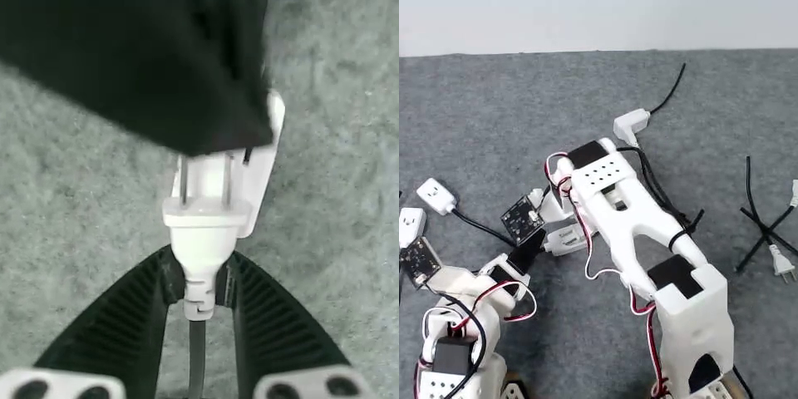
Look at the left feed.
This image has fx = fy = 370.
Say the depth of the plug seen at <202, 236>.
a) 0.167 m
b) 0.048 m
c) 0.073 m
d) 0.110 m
d)
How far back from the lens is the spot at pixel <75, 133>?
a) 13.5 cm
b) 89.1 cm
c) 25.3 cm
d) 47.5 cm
a)
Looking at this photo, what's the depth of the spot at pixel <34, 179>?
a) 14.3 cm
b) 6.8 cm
a)
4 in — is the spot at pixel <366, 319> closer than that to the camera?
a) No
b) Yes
a)
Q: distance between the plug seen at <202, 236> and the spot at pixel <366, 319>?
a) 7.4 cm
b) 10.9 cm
b)
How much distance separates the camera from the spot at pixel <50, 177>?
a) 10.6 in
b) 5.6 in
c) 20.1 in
b)
